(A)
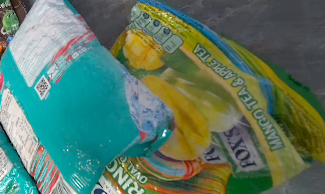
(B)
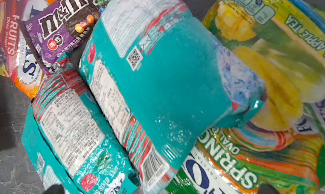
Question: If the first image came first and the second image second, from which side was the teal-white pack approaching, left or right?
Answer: left

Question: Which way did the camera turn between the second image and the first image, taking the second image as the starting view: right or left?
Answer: right

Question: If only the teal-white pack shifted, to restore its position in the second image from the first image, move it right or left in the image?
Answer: right

